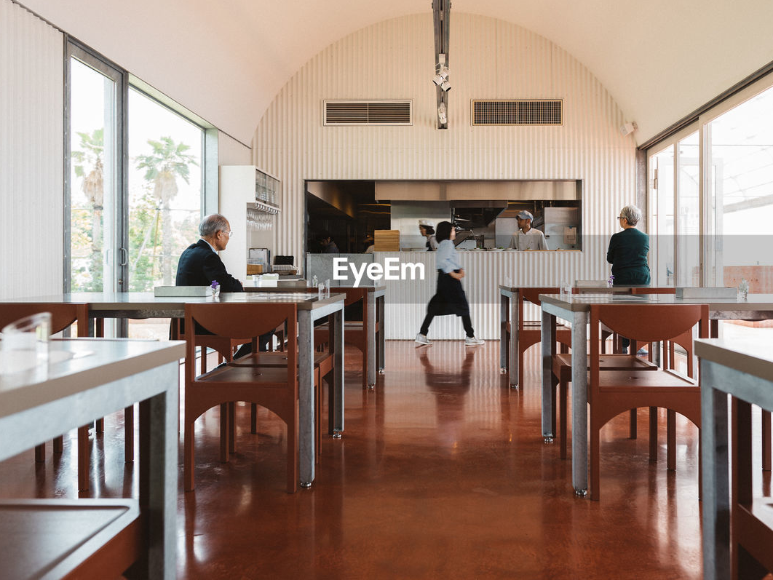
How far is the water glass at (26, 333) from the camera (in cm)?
86.5
